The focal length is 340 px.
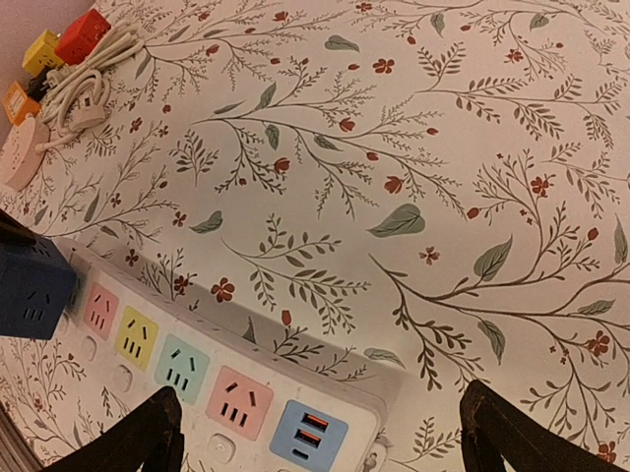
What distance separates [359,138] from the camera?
0.714 ft

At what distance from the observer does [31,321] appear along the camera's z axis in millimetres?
161

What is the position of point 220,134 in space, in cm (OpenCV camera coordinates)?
(-7.5, -7.9, 25.0)

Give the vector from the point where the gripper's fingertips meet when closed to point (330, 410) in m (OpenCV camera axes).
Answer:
(0.006, 0.034, 0.057)

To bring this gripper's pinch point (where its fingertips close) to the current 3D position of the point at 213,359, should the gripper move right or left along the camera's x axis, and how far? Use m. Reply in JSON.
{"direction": "left", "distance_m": 0.059}

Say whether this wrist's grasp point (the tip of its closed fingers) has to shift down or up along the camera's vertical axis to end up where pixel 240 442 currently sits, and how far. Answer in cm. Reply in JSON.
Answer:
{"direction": "down", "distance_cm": 6.0}

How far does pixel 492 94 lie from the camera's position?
202 mm

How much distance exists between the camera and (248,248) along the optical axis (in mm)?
217

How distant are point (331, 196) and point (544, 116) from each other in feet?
0.536

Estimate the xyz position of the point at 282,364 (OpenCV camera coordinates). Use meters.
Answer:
(-0.019, 0.073, 0.178)

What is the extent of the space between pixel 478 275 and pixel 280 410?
5.19 inches

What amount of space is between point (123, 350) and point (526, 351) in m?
0.249

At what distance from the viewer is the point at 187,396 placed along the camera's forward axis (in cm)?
16.9

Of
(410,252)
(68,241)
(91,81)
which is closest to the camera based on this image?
(410,252)

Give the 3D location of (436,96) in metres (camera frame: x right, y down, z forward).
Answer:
(0.084, -0.096, 0.212)

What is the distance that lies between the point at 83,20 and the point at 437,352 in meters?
0.527

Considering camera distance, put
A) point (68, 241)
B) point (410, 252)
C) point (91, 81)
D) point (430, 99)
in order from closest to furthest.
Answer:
point (410, 252) < point (430, 99) < point (68, 241) < point (91, 81)

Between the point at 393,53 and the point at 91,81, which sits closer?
the point at 393,53

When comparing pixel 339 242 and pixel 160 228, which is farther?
pixel 160 228

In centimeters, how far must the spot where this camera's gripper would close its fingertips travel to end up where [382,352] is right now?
9.4

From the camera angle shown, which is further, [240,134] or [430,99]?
[240,134]

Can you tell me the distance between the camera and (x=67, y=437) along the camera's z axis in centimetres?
21.7

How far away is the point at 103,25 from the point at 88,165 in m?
0.224

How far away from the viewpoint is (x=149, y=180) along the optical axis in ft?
0.846

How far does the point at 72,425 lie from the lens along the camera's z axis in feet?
0.718

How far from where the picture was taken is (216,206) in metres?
0.232

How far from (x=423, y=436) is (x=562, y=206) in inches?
6.39
